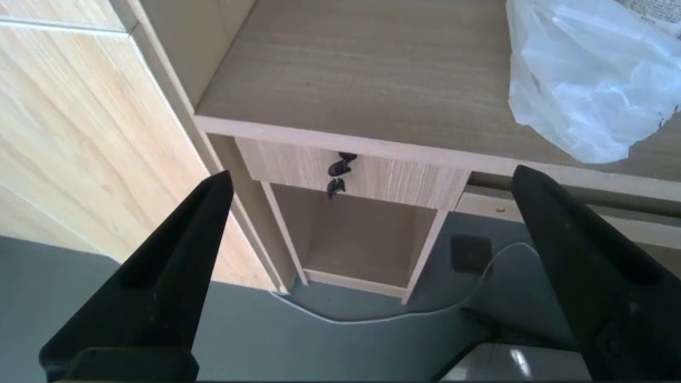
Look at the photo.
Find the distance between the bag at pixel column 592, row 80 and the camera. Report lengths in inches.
12.1 inches
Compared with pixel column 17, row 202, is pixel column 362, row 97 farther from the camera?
nope
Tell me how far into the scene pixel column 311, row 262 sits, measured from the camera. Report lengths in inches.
35.9 inches
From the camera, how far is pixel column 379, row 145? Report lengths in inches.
14.9 inches
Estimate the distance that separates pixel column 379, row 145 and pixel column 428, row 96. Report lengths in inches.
3.4 inches
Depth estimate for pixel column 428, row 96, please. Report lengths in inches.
16.1 inches
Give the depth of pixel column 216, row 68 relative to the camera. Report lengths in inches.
17.0 inches
